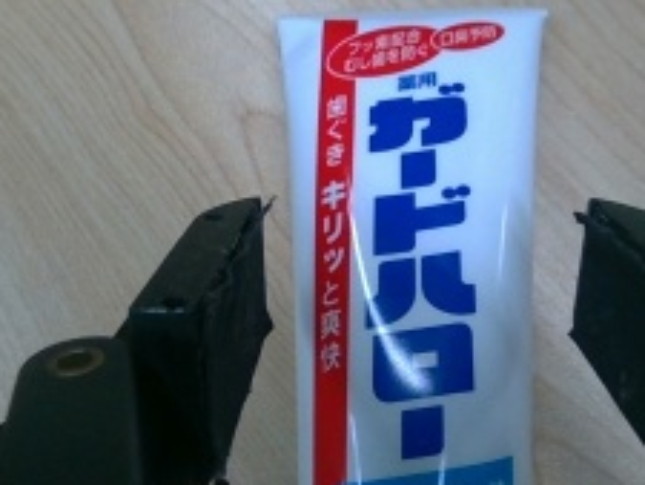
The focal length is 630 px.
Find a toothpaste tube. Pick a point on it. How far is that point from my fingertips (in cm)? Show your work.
Where the fingertips would meet: at (417, 239), depth ≈ 11.2 cm
Toothpaste tube: at (408, 81), depth ≈ 12.7 cm
Ahead = object depth - fingertip depth = 12.7 - 11.2 = 1.5 cm
Right of the fingertips ≈ -0.1 cm
Down from the fingertips ≈ -3.1 cm
Straight-line distance = √(ahead² + right² + down²) = √(1.5² + (-0.1)² + (-3.1)²) = 3.4 cm
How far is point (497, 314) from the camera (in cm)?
11.1
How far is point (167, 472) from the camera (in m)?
0.073
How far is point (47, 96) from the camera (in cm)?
15.2
